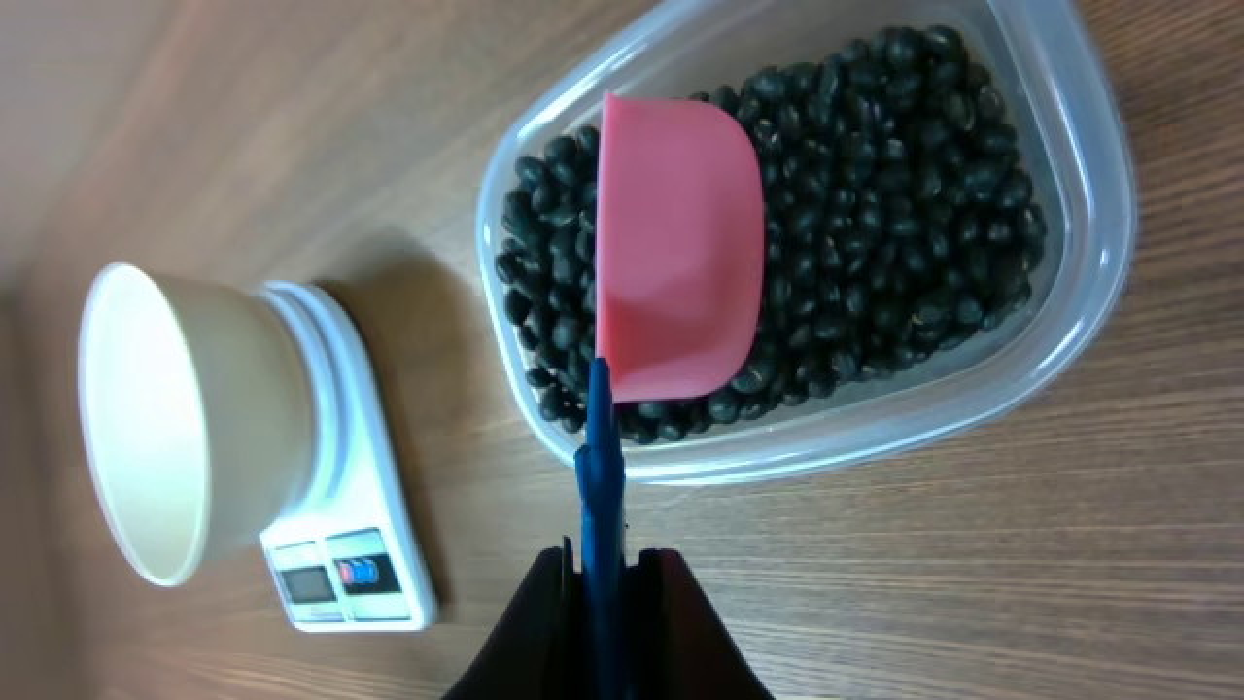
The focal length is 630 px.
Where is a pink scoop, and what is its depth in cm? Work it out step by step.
Position in the image: (681, 201)
Edges: (680, 100), (680, 397)
Size in pixels = 397 - 100 = 297 px
Real size ~ 6.7 cm
Distance from the camera = focal length * real size / size in pixels = 630 * 6.7 / 297 = 14.2 cm
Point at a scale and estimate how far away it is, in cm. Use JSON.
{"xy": [343, 557], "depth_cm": 37.2}
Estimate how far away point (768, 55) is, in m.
0.168
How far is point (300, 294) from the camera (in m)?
0.368
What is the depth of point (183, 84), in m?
0.491
